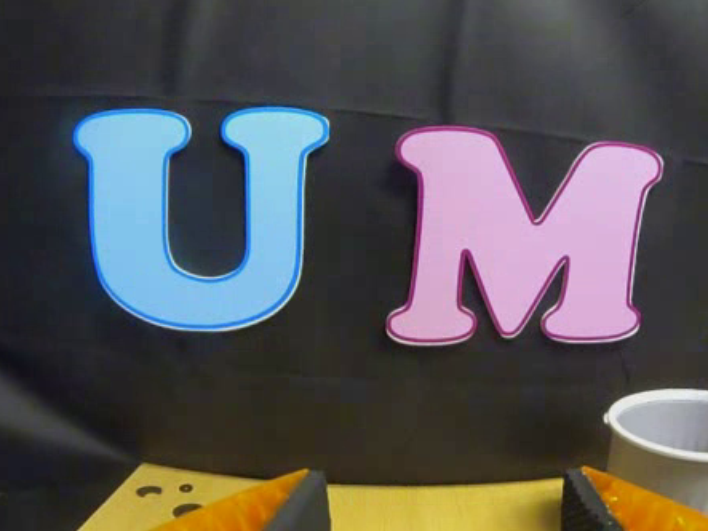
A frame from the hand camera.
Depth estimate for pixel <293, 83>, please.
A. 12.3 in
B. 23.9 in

B.

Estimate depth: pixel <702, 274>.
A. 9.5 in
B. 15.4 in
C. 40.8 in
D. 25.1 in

D.

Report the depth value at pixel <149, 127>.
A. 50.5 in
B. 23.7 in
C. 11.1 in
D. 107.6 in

B.

